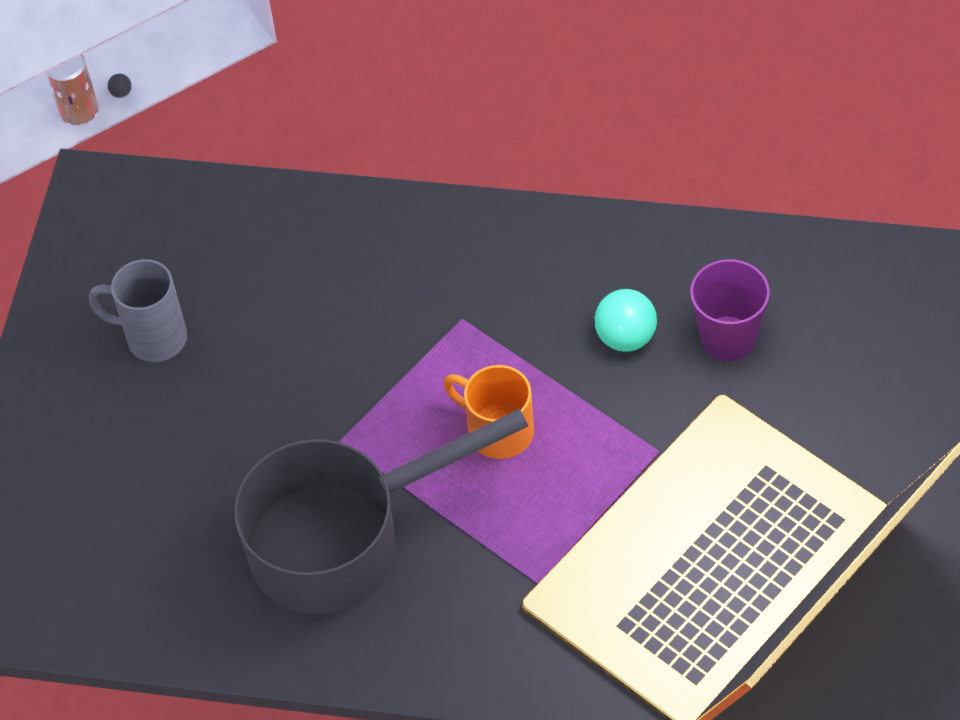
<question>Am I right that the ball is wider than 0.46 ft?</question>
<answer>No.</answer>
<question>Straight-line distance, the pot at pixel 333,517 to the mug at pixel 494,403?</question>
<answer>0.8 ft.</answer>
<question>Distance between the ball at pixel 625,320 and the laptop at pixel 714,562 please</question>
<answer>1.0 ft.</answer>
